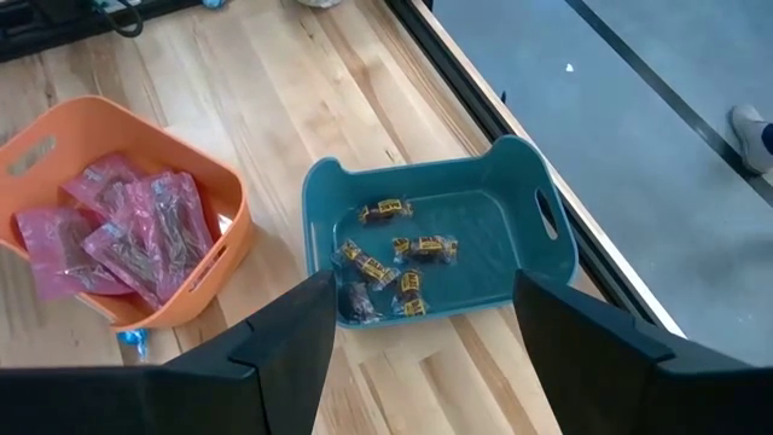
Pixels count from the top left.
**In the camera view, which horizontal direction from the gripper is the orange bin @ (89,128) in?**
left

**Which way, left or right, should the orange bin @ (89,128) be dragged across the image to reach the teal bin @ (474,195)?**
right

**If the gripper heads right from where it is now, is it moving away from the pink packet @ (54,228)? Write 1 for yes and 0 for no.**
1

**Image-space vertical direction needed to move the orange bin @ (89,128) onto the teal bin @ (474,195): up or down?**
down

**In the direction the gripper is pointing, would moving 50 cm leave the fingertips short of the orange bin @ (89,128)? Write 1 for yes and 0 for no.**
0

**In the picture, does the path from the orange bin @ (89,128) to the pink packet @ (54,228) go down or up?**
down

